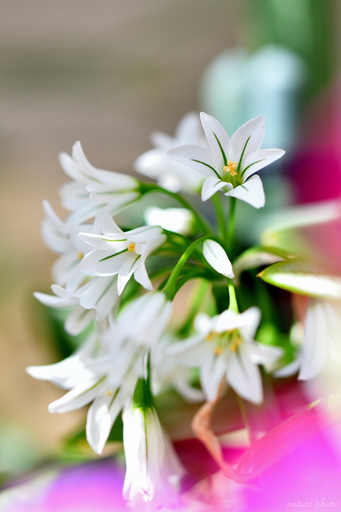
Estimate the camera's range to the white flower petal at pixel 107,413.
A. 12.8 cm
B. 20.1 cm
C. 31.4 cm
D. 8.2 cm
D. 8.2 cm
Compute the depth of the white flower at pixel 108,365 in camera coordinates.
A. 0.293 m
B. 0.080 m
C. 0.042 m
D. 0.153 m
B. 0.080 m
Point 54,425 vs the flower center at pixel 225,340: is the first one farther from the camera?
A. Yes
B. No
A. Yes
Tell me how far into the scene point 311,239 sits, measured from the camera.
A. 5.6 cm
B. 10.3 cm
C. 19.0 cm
B. 10.3 cm
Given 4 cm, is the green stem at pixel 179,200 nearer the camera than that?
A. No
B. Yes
A. No
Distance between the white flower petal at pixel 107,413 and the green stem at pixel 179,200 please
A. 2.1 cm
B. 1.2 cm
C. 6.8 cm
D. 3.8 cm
D. 3.8 cm
